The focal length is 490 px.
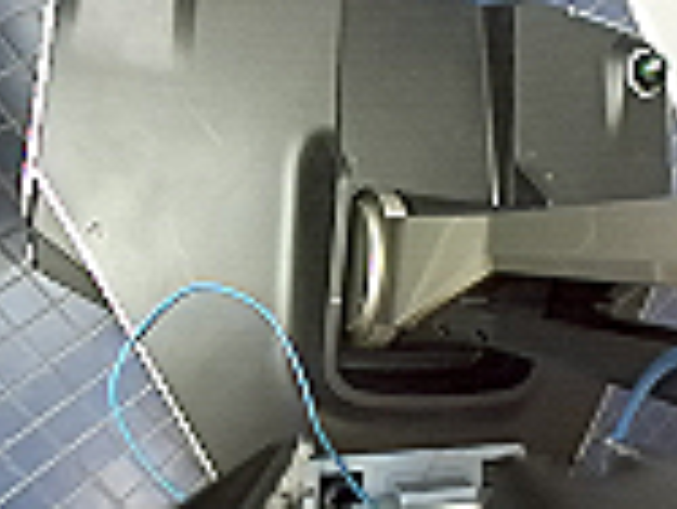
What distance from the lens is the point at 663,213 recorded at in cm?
17.1

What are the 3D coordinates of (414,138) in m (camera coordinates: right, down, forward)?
(0.077, -0.117, 0.488)

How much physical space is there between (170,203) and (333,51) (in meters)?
0.197

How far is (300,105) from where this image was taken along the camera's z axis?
420 mm

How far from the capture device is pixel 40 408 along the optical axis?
635 mm

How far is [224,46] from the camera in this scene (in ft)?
1.343

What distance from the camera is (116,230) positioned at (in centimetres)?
36.4

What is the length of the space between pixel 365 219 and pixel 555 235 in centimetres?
16.2

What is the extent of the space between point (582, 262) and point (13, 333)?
26.53 inches

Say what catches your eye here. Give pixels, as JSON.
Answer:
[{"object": "thin blue cable", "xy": [203, 289]}]

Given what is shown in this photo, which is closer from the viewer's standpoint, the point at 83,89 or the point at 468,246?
the point at 468,246

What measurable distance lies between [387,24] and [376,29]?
0.014m

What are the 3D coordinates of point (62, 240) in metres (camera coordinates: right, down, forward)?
(-0.203, -0.010, 0.365)

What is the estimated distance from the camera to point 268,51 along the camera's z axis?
1.378ft

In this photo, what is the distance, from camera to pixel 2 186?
622 millimetres

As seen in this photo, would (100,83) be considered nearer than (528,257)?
No

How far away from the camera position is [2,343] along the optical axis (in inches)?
24.51

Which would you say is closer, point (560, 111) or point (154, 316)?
point (154, 316)
